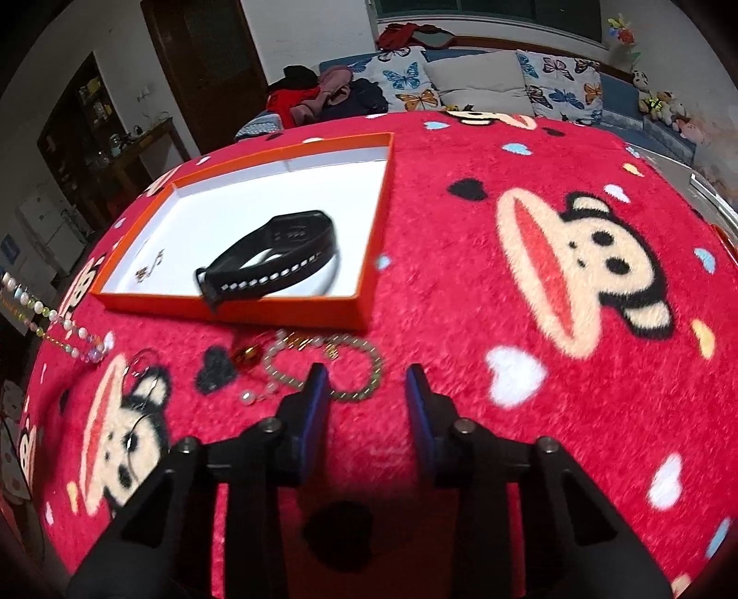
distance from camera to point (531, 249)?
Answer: Point (531, 249) sits about 0.161m away.
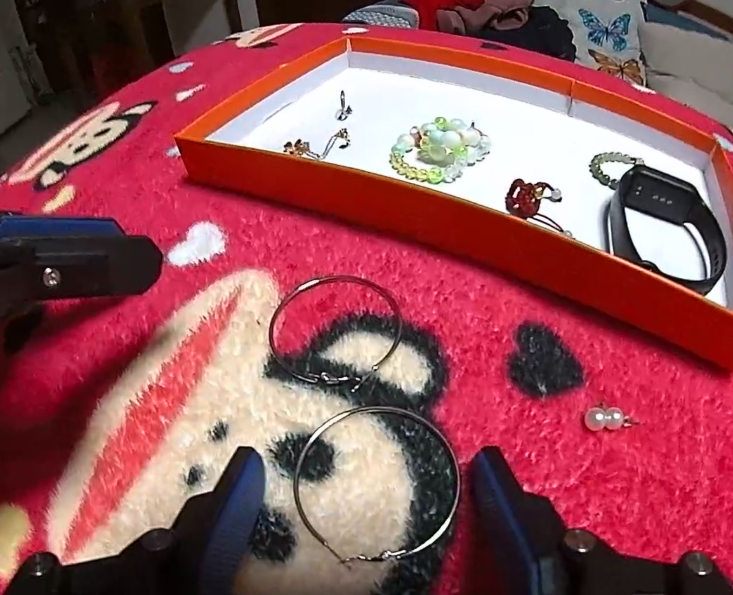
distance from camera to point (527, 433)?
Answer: Point (527, 433) sits about 0.124m away.
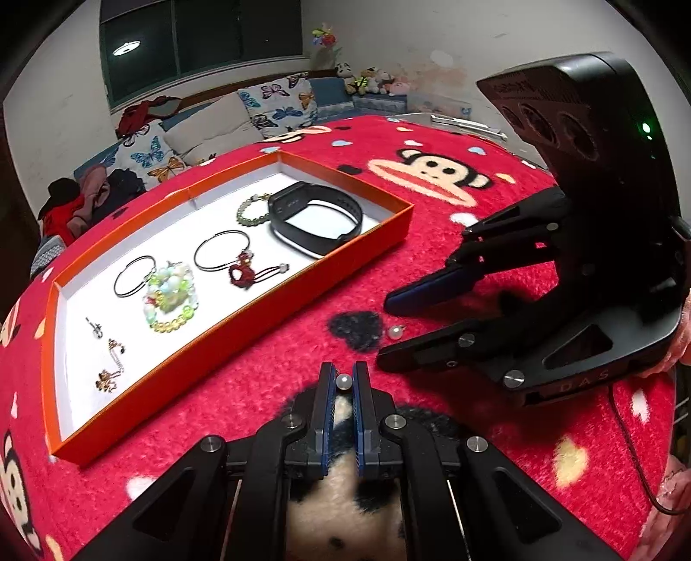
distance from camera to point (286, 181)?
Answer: Point (286, 181) sits about 0.269m away.
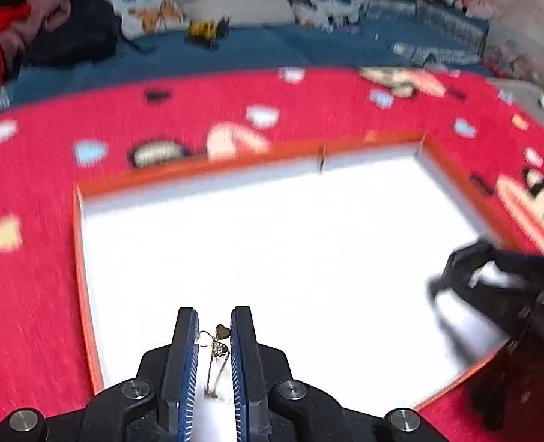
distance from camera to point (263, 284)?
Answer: Point (263, 284) sits about 0.222m away.
